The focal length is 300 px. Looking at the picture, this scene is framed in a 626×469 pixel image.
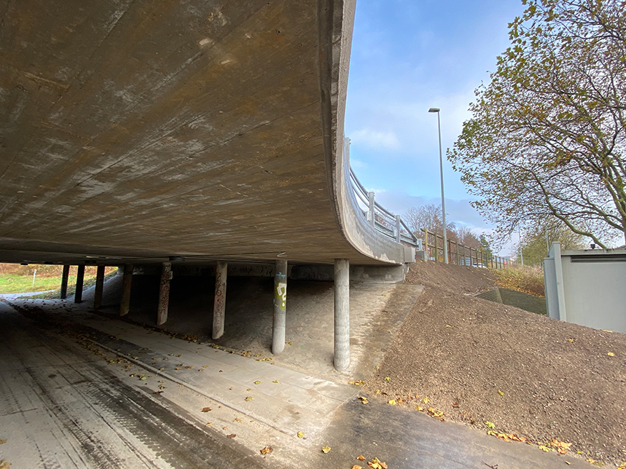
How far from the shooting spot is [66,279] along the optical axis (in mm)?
27347

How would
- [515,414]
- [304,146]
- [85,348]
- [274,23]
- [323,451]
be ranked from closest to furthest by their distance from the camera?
[274,23], [304,146], [323,451], [515,414], [85,348]

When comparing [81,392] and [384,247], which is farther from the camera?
[384,247]

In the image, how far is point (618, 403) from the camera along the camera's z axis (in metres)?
5.88

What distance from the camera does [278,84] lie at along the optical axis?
170 centimetres

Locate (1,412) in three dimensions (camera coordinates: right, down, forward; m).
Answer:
(-6.04, 3.45, 5.89)

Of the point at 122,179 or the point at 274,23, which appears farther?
the point at 122,179

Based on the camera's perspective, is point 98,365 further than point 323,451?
Yes

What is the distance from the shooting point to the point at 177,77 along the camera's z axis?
1644 mm

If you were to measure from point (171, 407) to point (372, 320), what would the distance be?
6898 mm

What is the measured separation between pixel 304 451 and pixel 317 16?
19.1 ft

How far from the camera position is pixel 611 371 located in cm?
668

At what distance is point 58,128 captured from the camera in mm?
2083

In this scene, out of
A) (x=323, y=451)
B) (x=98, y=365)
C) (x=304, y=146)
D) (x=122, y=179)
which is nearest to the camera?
(x=304, y=146)

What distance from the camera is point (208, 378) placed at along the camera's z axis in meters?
8.19

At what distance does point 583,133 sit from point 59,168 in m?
15.8

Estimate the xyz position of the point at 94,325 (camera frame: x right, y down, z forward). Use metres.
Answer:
(-11.02, 4.61, 15.33)

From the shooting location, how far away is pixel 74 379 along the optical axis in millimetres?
7728

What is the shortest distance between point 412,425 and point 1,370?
10.7m

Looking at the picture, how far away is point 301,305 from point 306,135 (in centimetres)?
1173

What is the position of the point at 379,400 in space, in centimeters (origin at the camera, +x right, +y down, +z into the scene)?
(154, 386, 705)

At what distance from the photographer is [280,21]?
1.34 m

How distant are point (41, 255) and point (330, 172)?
15772 millimetres
